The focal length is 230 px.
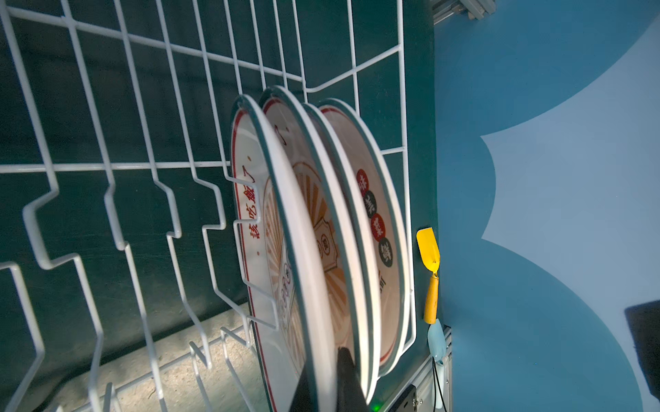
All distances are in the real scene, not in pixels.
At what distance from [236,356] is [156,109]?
0.226m

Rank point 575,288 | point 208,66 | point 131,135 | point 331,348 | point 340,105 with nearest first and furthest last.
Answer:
point 331,348, point 340,105, point 131,135, point 208,66, point 575,288

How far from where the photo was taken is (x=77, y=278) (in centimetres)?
16.4

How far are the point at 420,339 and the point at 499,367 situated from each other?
0.244 metres

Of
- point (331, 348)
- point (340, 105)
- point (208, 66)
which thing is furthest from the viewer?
point (208, 66)

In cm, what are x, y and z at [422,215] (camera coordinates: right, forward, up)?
(21.0, 49.6, 2.6)

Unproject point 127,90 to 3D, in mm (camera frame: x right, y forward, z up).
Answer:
(-145, 170, 96)

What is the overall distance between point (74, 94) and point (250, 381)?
0.276 meters

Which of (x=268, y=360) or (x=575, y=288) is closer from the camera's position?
(x=268, y=360)

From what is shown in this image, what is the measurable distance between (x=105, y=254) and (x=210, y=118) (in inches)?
5.11

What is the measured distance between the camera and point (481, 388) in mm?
622

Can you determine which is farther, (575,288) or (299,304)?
(575,288)

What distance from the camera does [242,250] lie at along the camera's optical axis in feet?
0.741

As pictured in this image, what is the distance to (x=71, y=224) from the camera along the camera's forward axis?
15.9 cm

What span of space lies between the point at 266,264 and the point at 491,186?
52.3 cm

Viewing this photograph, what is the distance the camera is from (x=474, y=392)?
0.635 m

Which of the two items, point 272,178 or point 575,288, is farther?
point 575,288

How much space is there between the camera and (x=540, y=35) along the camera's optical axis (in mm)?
403

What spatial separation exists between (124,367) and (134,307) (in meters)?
0.045

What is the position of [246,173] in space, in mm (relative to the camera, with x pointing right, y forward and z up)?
(-64, 188, 42)

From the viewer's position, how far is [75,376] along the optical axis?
0.166m

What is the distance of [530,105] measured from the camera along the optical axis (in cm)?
43.1

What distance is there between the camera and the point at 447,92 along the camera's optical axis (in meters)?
0.514
